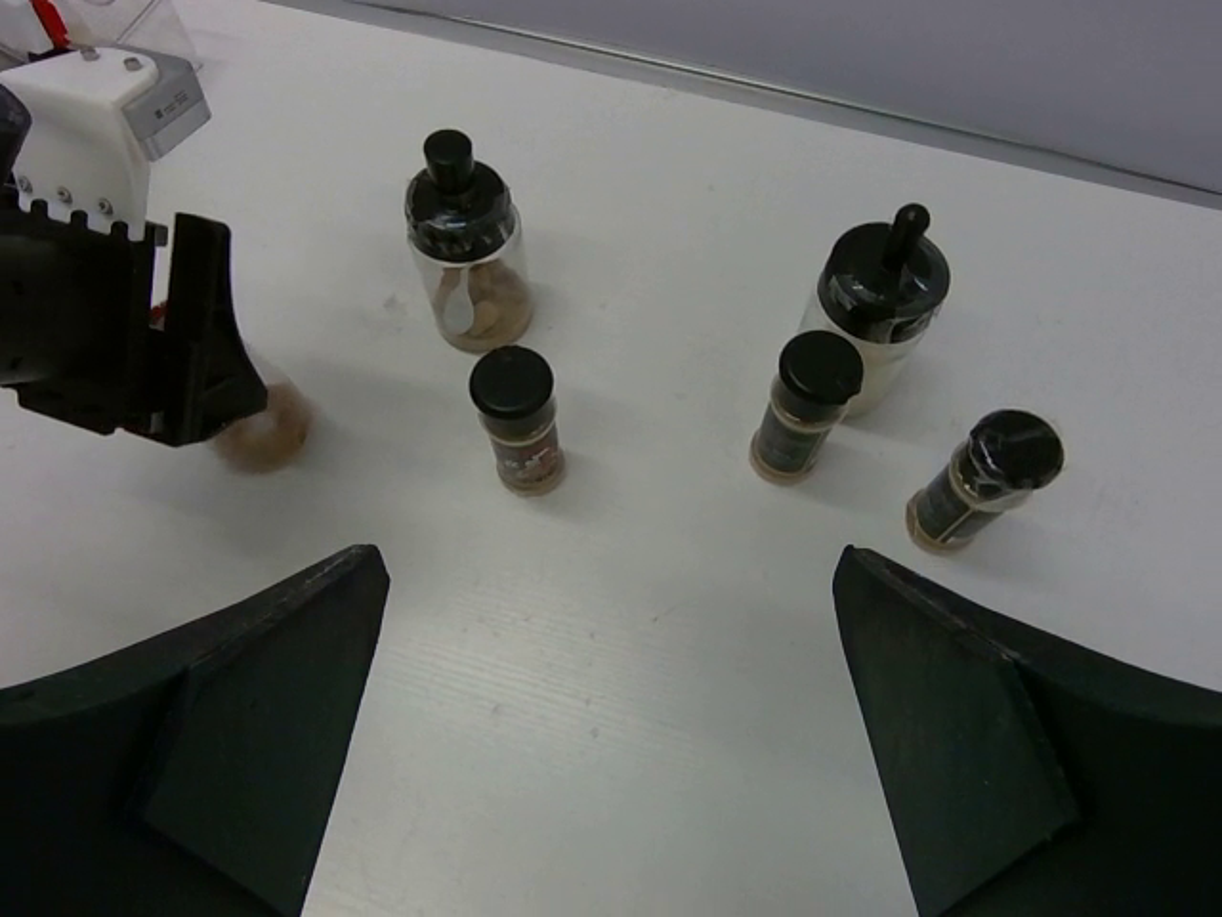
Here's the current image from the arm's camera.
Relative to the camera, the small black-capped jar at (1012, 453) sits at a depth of 34 centimetres.
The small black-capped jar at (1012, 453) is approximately 4 centimetres in width.
